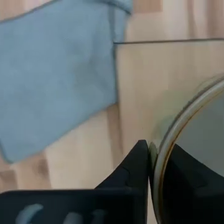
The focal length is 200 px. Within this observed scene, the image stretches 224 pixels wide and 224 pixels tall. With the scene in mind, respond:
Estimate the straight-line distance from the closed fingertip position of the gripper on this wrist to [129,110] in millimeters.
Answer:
131

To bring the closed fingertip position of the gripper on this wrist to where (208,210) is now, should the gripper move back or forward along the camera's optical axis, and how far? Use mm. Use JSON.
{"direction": "back", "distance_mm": 62}

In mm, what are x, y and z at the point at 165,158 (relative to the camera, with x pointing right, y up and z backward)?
(22, -19, -79)

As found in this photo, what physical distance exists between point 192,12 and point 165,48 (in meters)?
0.09

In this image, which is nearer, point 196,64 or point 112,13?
point 196,64

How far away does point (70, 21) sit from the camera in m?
0.26

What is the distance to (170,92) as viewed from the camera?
0.23 meters

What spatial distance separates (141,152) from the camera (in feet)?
0.29

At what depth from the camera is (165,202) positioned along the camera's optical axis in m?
0.08

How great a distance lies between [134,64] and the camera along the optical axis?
0.23 m

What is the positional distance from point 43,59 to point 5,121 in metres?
0.09

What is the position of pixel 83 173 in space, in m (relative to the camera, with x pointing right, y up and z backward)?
(-0.039, -0.087, -0.289)

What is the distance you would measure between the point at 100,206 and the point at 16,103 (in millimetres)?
263

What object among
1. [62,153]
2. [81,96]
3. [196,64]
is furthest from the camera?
[62,153]

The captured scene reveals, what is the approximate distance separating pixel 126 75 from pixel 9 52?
153 mm

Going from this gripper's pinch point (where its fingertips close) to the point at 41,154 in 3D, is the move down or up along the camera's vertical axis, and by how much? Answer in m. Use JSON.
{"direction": "down", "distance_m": 0.037}

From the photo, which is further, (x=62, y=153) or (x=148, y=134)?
(x=62, y=153)

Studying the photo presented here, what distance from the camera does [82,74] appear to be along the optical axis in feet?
0.85

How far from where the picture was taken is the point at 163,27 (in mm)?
273

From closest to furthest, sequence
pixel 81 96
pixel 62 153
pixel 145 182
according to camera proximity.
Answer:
pixel 145 182 → pixel 81 96 → pixel 62 153

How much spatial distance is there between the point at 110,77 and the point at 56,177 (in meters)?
0.16

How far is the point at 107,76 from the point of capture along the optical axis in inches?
10.25

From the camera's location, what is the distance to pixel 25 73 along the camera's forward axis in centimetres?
26.8

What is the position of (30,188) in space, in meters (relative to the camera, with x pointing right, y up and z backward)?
(-0.112, -0.106, -0.291)

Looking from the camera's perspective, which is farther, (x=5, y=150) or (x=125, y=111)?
(x=5, y=150)

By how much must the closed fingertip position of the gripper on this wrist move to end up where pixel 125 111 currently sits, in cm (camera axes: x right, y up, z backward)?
(-0.7, 2.1, -12.9)

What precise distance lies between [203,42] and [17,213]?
0.25 metres
